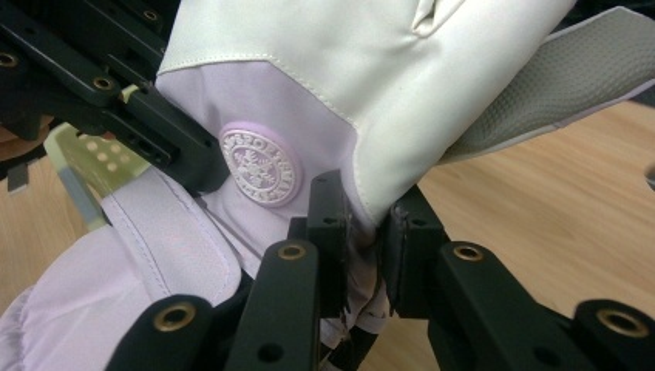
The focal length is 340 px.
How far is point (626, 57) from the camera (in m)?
0.081
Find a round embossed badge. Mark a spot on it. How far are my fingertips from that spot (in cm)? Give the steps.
Where the fingertips would meet: pixel (353, 204), depth ≈ 11.2 cm
Round embossed badge: pixel (260, 158), depth ≈ 9.6 cm
Forward = object depth − fingertip depth = 9.6 − 11.2 = -1.6 cm
Right of the fingertips ≈ -2.8 cm
Down from the fingertips ≈ -1.4 cm
Total distance = √(forward² + right² + down²) = √((-1.6)² + (-2.8)² + (-1.4)²) = 3.5 cm
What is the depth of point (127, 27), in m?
0.130
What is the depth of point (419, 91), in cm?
7.5
